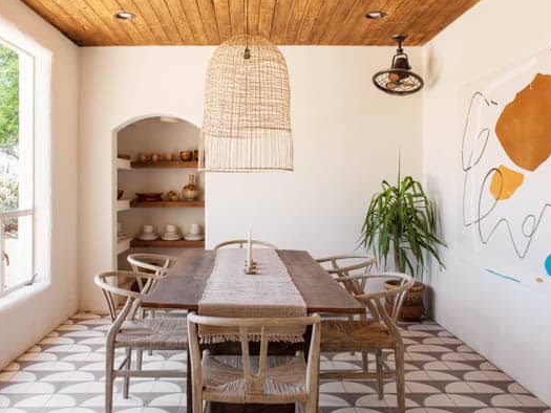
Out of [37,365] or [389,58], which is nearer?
[37,365]

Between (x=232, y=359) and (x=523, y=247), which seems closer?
(x=232, y=359)

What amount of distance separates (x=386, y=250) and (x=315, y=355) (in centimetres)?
261

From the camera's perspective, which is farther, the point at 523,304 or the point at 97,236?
the point at 97,236

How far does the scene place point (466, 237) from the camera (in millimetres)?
4059

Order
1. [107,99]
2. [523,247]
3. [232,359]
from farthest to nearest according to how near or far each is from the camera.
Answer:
[107,99], [523,247], [232,359]

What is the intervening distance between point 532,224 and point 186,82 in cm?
335

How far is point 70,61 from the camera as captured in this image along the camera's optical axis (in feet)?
15.6

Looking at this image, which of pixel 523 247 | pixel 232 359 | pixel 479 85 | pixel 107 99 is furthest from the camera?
pixel 107 99

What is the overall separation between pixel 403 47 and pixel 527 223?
257cm

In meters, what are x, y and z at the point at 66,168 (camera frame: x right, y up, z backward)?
(-1.95, 0.36, -4.66)

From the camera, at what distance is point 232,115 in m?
3.02

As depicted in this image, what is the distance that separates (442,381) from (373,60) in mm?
3105

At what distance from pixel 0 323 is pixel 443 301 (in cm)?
358

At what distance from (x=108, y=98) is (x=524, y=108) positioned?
368cm

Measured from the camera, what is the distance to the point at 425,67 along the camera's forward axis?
16.6 ft

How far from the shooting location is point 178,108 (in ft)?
16.4

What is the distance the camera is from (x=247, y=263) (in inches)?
128

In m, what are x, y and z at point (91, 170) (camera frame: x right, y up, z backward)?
(-1.83, 0.36, -4.99)

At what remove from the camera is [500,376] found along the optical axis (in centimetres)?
344

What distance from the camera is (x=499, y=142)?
354 cm

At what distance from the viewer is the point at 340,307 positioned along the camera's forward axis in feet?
7.43

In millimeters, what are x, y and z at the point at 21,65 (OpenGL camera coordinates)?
(-2091, 1162, -4104)
